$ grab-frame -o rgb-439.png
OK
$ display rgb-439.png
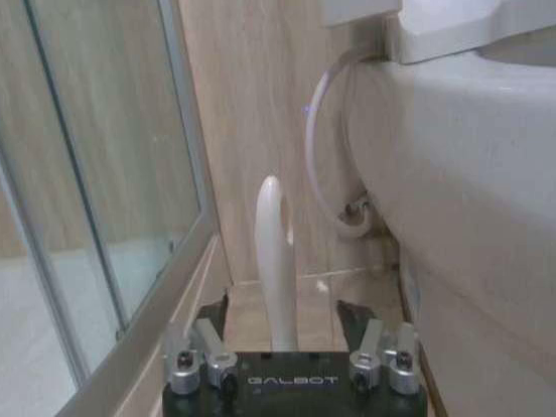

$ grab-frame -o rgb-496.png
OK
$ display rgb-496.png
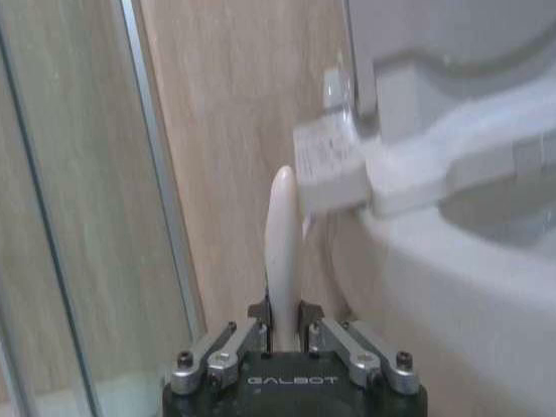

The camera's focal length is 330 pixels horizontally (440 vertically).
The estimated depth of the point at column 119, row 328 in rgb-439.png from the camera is 47.9 centimeters.
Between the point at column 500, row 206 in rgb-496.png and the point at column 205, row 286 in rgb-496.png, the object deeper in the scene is the point at column 205, row 286 in rgb-496.png.
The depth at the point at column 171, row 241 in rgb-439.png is 68.0 centimeters.
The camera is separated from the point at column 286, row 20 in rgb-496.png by 75.6 centimeters.
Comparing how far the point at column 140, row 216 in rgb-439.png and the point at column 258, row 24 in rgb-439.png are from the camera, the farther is the point at column 258, row 24 in rgb-439.png.
